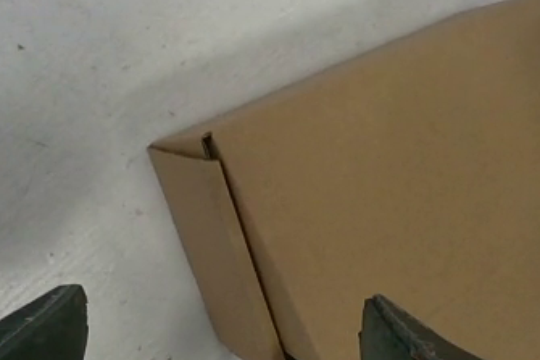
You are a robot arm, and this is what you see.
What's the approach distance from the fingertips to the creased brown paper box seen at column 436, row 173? 0.083 metres ahead.
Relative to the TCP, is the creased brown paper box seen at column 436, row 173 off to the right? Yes
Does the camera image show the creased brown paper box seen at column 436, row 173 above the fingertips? Yes.
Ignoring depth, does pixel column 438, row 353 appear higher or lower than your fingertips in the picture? In the picture, pixel column 438, row 353 appears lower than the fingertips.
